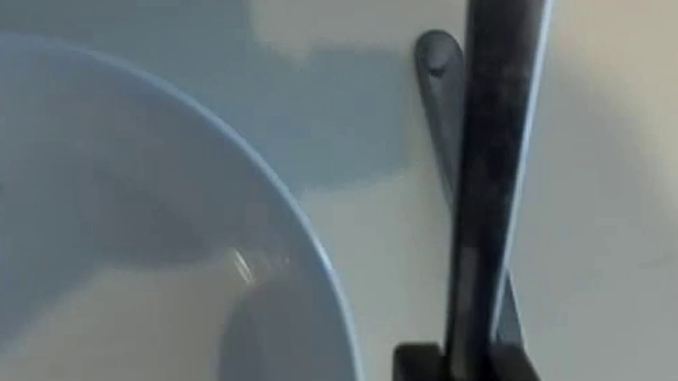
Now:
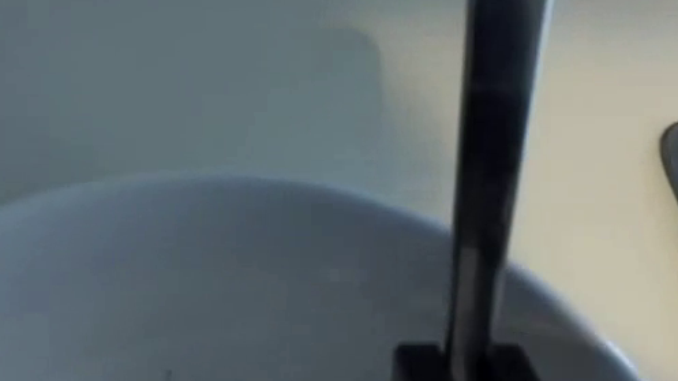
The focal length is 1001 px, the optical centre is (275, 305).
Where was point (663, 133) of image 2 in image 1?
[417, 42]
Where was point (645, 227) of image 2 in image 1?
[393, 112]
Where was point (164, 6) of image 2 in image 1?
out of view
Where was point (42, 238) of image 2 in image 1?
out of view
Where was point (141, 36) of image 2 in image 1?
out of view
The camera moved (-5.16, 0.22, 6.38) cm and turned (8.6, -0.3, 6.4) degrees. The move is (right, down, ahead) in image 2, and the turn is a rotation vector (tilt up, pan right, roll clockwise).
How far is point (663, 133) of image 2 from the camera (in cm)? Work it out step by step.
In image 1: (417, 42)
Lens distortion: small
With the camera's turn undone = (417, 42) rotated by (-8.6, 0.3, -6.4) degrees = (397, 183)
Parallax in x = 397 − 663 = -266 px
Pixels from centre = 397 − 275 = 122 px
Depth = (focal length × move right − pixels from centre × move ahead) ÷ parallax = (1001 × (-5.16) − 122 × 6.38) ÷ (-266) = (-5165.16 − 778.36) ÷ (-266) = -5943.52 ÷ (-266) = 22.3 cm
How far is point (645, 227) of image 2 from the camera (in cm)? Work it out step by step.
In image 1: (393, 112)
Lens distortion: small
With the camera's turn undone = (393, 112) rotated by (-8.6, 0.3, -6.4) degrees = (383, 252)
Parallax in x = 383 − 645 = -262 px
Pixels from centre = 383 − 275 = 108 px
Depth = (focal length × move right − pixels from centre × move ahead) ÷ parallax = (1001 × (-5.16) − 108 × 6.38) ÷ (-262) = (-5165.16 − 689.04) ÷ (-262) = -5854.2 ÷ (-262) = 22.3 cm
